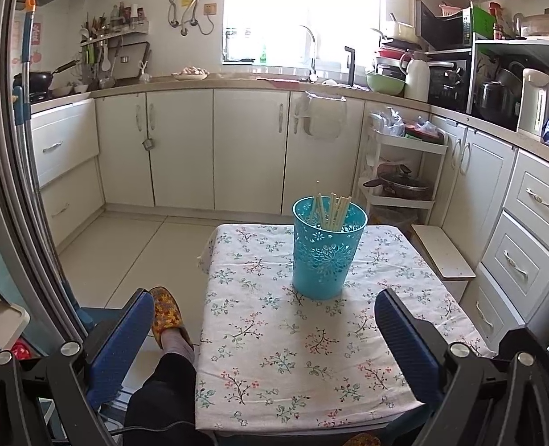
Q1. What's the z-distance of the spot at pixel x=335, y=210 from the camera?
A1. Roughly 0.50 meters.

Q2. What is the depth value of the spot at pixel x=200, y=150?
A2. Roughly 1.34 meters.

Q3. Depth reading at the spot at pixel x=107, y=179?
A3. Roughly 1.42 meters.

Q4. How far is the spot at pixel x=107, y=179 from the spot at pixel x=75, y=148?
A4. Roughly 0.34 meters.

